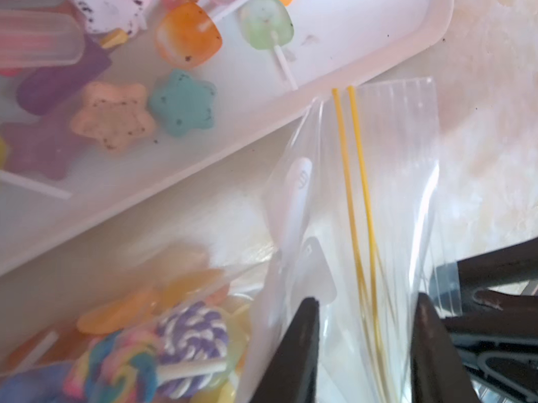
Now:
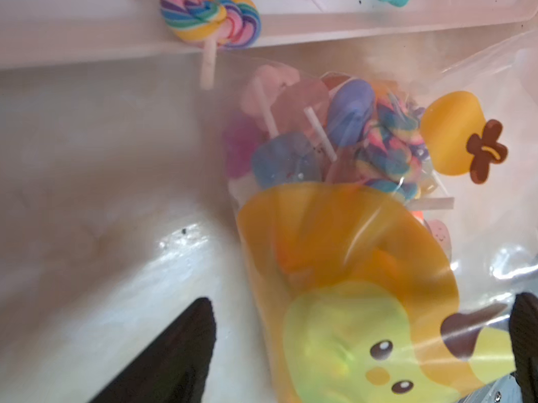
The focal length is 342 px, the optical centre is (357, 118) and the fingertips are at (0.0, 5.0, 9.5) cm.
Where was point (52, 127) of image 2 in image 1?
out of view
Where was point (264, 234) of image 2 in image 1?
out of view
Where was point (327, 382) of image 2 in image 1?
out of view
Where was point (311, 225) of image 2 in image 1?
out of view
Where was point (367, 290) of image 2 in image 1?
out of view
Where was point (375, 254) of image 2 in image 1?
out of view
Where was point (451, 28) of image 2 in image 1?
[307, 112]
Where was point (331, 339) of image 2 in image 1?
out of view
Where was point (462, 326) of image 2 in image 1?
out of view
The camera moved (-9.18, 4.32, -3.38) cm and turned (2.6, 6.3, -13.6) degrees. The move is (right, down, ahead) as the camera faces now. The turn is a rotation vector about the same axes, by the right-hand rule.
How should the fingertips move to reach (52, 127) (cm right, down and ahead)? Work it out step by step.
Same point in image 1: out of view, so can't triangulate
Depth by eye ≈ 9.0 cm
Right of the camera = (x − centre x) × depth ÷ focal length = (52 − 357) × 9.0 ÷ 342 = -8.0 cm
Down from the camera = (y − centre y) × depth ÷ focal length = (127 − 118) × 9.0 ÷ 342 = 0.2 cm
Offset = (right, down, depth) − fingertips = (-8.0, 0.2, 9.0) − (0.0, 5.0, 9.5) = (-8.0, -4.8, -0.5) cm
Between the fingers? no
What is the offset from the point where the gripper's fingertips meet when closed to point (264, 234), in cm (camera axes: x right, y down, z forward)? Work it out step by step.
Same point in image 1: out of view, so can't triangulate
Depth by eye ≈ 10.2 cm
Right of the camera ≈ -2.8 cm
Down from the camera ≈ 3.2 cm
Offset = (right, down, depth) − fingertips = (-2.8, 3.2, 10.2) − (0.0, 5.0, 9.5) = (-2.8, -1.8, 0.7) cm
Between the fingers? maybe
